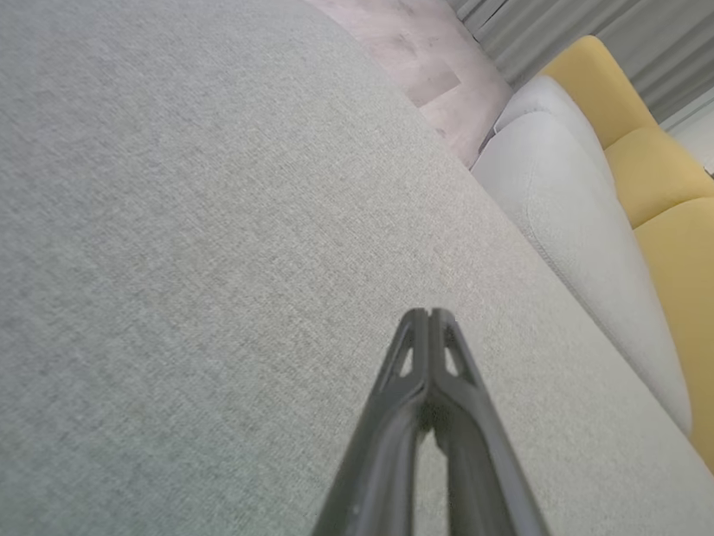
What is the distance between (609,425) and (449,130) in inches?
59.25

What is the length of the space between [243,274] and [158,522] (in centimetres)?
8.7

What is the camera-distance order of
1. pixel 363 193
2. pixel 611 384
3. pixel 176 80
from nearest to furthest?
pixel 176 80, pixel 363 193, pixel 611 384

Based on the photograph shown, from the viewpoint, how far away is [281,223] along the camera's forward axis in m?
0.200

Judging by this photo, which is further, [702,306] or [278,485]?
[702,306]

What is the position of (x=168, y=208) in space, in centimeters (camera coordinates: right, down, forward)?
(-6.9, -2.2, 17.1)

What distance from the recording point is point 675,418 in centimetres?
62.7

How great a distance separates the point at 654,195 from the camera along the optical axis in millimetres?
1505

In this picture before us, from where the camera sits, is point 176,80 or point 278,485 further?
point 176,80

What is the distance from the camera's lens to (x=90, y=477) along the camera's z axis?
116mm

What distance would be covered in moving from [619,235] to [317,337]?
0.943 meters

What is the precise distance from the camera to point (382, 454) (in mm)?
64

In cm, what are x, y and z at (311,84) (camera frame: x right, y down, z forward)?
(-2.9, -12.1, 29.2)

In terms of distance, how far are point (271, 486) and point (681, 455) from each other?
0.445m

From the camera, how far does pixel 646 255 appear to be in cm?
128.1

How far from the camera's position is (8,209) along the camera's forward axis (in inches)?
5.55

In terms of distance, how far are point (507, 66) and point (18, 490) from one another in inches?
147.39

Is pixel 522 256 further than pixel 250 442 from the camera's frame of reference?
Yes

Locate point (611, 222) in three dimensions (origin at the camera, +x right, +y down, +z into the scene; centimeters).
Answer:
(58.4, -10.9, 89.9)

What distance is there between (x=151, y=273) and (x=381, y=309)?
98 millimetres

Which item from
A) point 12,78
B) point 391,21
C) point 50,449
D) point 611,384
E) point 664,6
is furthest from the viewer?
point 664,6

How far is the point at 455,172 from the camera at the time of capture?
1.257 feet

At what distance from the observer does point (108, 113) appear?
18.1 centimetres
